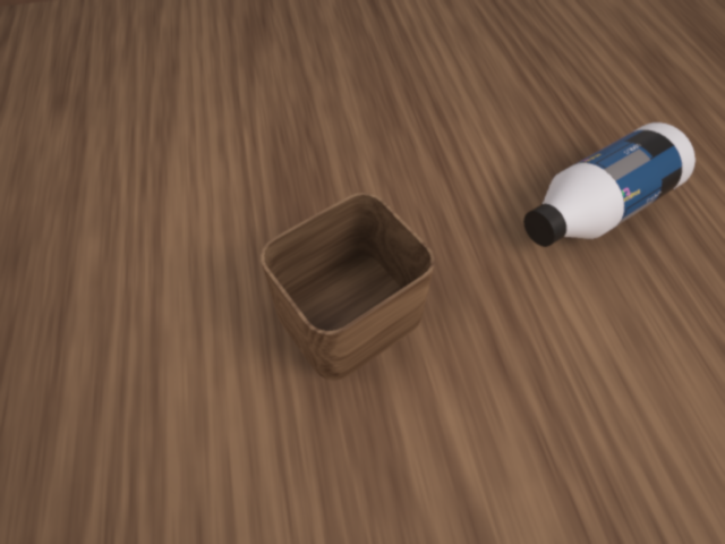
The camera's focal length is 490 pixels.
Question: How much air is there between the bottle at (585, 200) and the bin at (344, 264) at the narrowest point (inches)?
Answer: 4

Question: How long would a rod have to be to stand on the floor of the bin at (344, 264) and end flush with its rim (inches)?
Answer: 3

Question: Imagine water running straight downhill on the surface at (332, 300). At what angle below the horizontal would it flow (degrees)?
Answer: 0

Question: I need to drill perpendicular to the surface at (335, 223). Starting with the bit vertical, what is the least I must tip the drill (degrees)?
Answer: 90

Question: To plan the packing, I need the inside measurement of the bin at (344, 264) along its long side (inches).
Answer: 3

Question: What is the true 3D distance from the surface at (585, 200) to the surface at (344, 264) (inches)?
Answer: 7

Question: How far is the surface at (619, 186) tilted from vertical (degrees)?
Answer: 62

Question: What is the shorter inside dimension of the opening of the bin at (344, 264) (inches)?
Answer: 3

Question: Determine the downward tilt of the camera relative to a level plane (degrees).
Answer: 58

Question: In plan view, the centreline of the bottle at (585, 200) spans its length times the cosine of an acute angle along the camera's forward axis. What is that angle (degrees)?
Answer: 56

